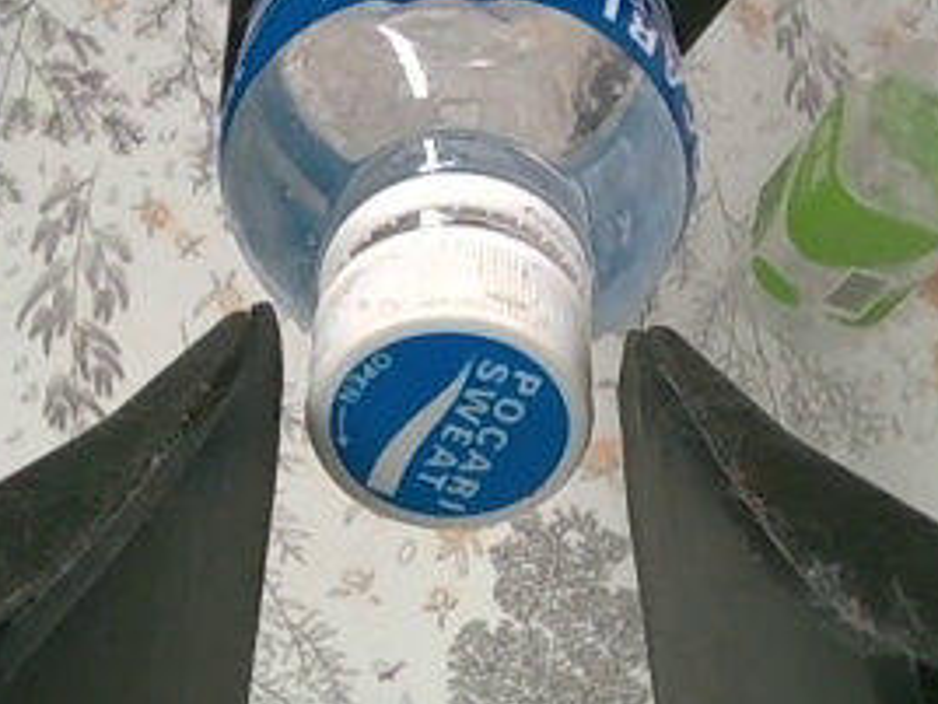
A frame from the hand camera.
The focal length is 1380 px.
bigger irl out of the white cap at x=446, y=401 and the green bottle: the green bottle
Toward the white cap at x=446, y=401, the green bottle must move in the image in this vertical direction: down.
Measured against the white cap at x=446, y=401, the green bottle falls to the right in the image.
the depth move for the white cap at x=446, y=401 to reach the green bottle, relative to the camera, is farther
